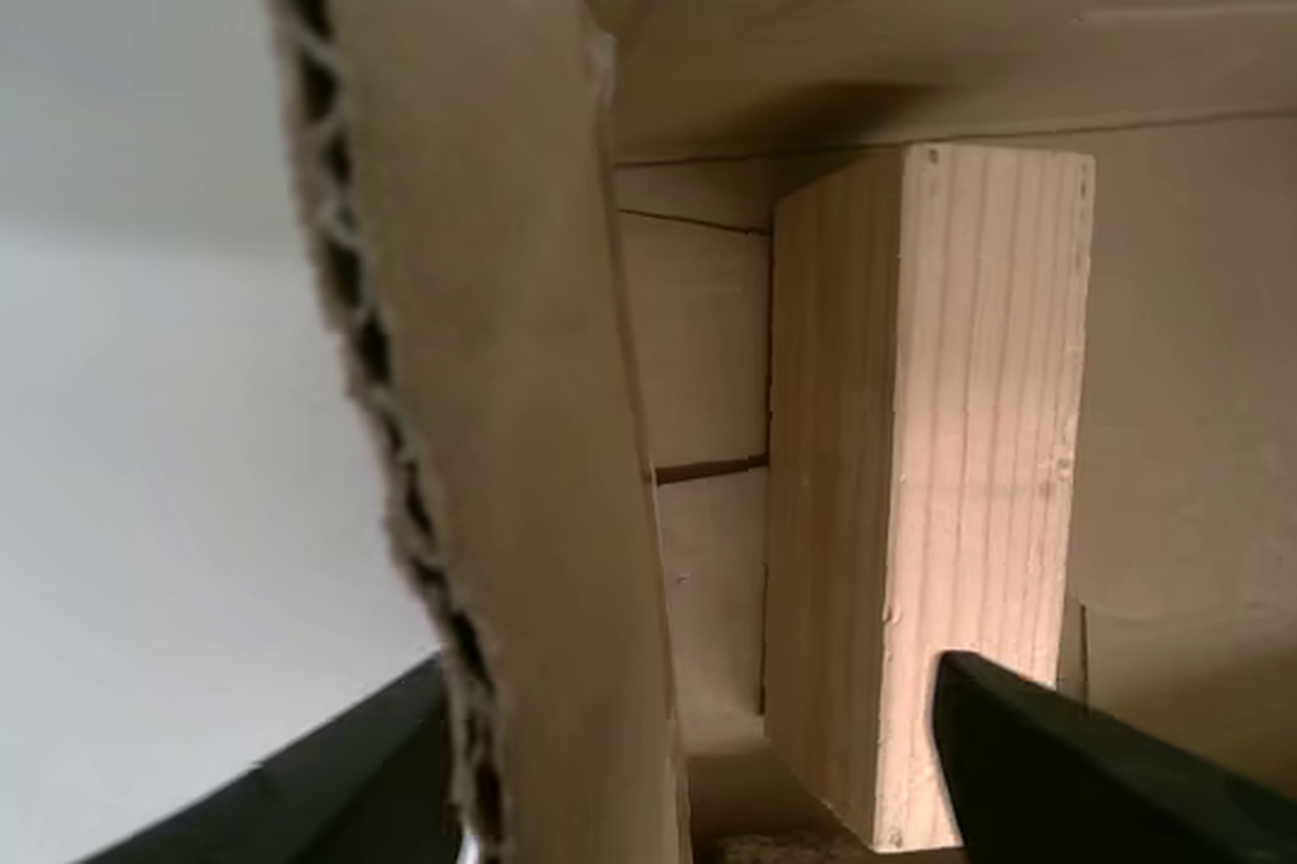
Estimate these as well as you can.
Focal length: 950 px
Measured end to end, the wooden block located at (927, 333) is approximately 4.8 inches.
